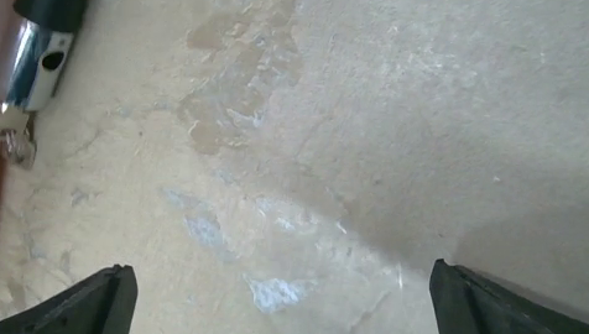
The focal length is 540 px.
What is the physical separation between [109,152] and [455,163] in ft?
0.476

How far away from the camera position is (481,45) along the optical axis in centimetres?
14.7

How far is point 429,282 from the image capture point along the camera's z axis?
159 millimetres

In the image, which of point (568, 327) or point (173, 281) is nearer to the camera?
point (568, 327)

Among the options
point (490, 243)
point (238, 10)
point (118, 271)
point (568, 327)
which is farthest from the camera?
point (238, 10)

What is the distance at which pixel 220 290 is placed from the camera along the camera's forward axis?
0.687ft

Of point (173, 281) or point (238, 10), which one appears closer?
point (238, 10)

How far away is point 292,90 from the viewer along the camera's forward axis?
0.179 meters

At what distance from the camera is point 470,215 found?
0.513 feet

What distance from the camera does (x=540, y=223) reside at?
14.7 centimetres

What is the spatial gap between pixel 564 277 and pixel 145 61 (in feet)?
0.537

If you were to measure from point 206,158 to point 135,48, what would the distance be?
0.053 meters

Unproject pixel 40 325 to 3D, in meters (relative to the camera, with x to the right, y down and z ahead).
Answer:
(-0.043, 0.027, 0.090)

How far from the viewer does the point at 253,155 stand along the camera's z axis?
0.629 ft

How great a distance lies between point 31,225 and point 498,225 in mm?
220

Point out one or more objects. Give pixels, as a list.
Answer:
- cable lock [38,61]

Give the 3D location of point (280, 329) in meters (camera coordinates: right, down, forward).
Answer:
(-0.005, 0.060, 0.199)

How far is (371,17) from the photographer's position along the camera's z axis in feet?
0.530
